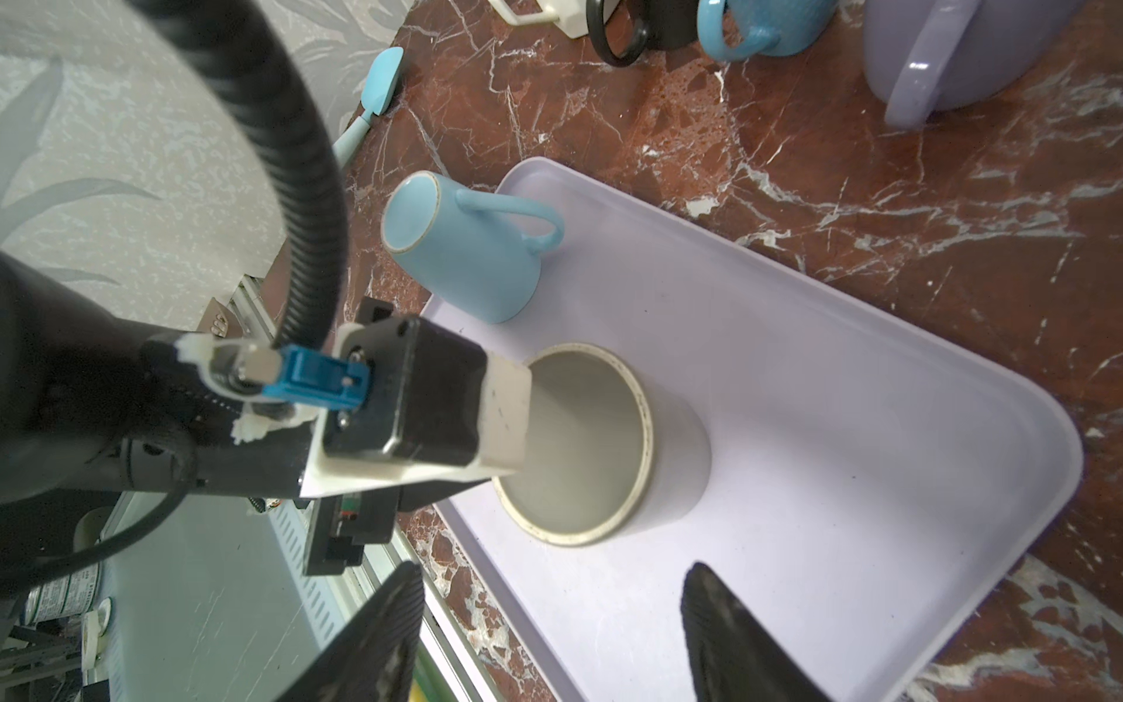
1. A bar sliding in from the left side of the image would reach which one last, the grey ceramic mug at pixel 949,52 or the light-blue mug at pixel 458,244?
The grey ceramic mug
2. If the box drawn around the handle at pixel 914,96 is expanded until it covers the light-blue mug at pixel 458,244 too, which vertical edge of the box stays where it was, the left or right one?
Right
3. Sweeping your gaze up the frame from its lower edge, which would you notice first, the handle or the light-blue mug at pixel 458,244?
The light-blue mug
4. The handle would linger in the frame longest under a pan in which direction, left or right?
Right
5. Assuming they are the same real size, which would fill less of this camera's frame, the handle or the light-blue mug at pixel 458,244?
The light-blue mug
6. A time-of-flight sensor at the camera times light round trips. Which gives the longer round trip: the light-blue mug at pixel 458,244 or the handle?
The light-blue mug
